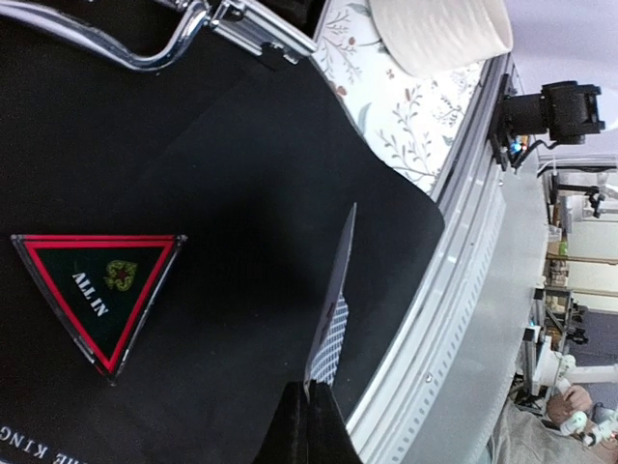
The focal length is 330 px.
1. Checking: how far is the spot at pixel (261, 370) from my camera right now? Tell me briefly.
Maybe 15.0 centimeters.
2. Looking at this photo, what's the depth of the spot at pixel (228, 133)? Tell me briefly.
14.2 centimeters or so.
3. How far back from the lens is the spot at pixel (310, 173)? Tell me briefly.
Maybe 17.4 centimeters.
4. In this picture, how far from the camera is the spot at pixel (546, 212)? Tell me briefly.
It's 71.4 centimeters away.
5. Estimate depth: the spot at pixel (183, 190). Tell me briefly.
Maybe 13.0 centimeters.
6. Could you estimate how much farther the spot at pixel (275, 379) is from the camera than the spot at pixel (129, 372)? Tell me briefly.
Roughly 3.9 centimeters.
